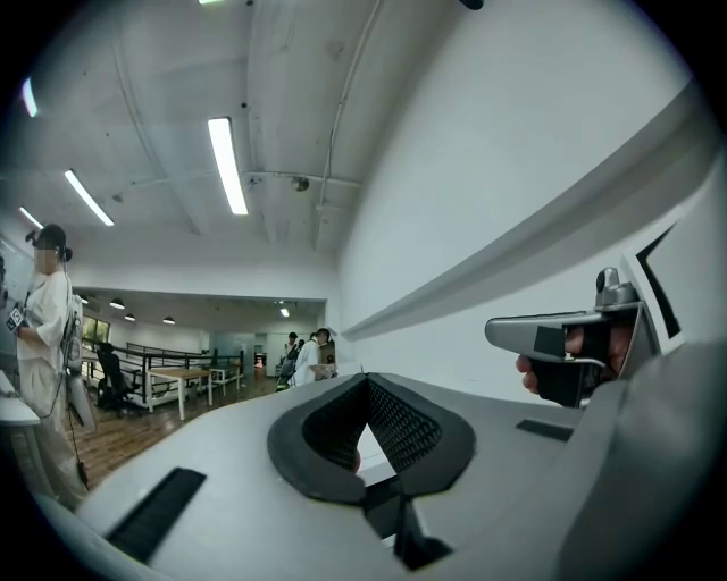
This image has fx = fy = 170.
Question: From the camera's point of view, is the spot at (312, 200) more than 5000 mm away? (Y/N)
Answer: N

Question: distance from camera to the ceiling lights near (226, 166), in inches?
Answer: 44.8 in

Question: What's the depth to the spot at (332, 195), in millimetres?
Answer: 2041 mm

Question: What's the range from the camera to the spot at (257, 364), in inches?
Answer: 160.2 in

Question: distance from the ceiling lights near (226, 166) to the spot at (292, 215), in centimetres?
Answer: 128.7 cm

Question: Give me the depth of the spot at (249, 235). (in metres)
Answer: 2.759 m

